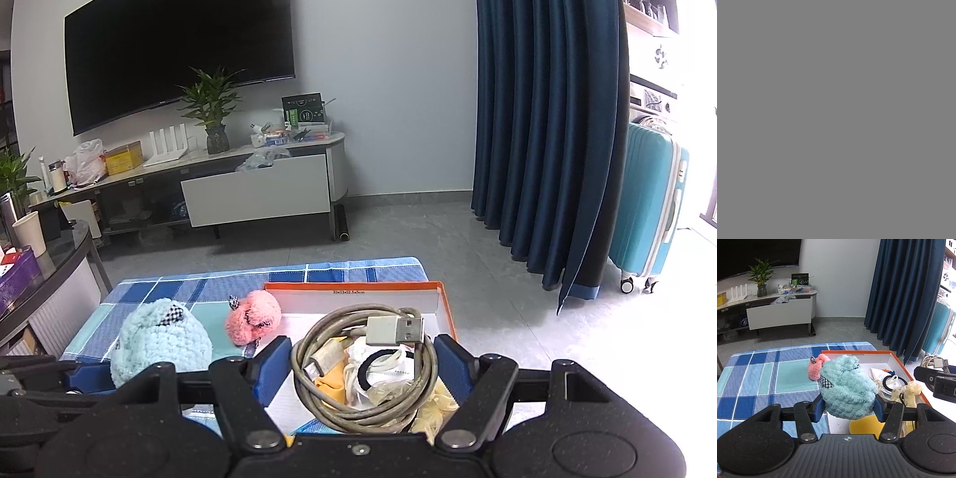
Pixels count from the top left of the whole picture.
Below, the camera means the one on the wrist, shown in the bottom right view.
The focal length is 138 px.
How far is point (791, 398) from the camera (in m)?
0.289
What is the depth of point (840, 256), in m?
1.142
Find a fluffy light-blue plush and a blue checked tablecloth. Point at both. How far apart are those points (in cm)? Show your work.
Fluffy light-blue plush: at (847, 386), depth ≈ 12.6 cm
Blue checked tablecloth: at (757, 378), depth ≈ 31.4 cm
Offset across the image ≈ 24.9 cm
Depth offset = 31.4 - 12.6 = 18.8 cm
Total distance = √(offset across the image² + depth offset²) = √(24.9² + 18.8²) = 31.2 cm
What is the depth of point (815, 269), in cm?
116.3
